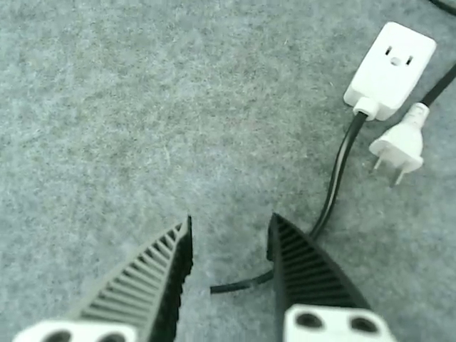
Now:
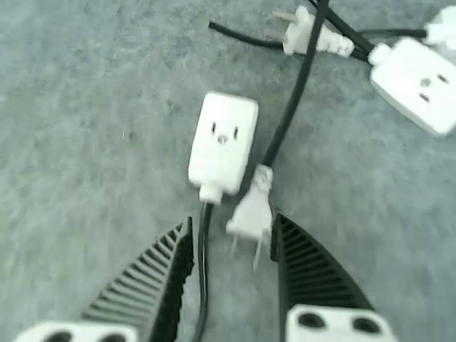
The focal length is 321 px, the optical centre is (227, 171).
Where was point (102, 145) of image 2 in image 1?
[264, 47]
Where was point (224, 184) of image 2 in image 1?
[385, 101]
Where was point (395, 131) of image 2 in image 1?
out of view
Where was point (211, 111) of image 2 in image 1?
[390, 37]
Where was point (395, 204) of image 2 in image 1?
out of view
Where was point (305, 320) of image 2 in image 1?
on the gripper
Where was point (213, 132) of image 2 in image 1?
[387, 54]
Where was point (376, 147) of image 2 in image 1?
out of view
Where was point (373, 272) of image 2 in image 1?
out of view
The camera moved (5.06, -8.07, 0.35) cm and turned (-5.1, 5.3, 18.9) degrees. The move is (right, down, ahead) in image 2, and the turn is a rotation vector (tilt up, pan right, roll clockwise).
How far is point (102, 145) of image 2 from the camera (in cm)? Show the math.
Same point in image 1: (264, 47)
Lens distortion: small
With the camera's turn undone = (264, 47) rotated by (5.1, -5.3, -18.9) degrees = (187, 13)
Disparity in y = 13 - 145 = -132 px
Pixels from centre = 13 - 171 = -158 px
Depth = (focal length × move down - pixels from centre × move ahead) / disparity = (321 × (-8.07) - (-158) × 0.35) / (-132) = (-2590.47 - (-55.3)) / (-132) = -2535.17 / (-132) = 19.2 cm
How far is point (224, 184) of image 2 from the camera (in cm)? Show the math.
Same point in image 1: (385, 101)
Lens distortion: small
With the camera's turn undone = (385, 101) rotated by (5.1, -5.3, -18.9) degrees = (319, 31)
Disparity in y = 31 - 184 = -153 px
Pixels from centre = 31 - 171 = -140 px
Depth = (focal length × move down - pixels from centre × move ahead) / disparity = (321 × (-8.07) - (-140) × 0.35) / (-153) = (-2590.47 - (-49)) / (-153) = -2541.47 / (-153) = 16.6 cm
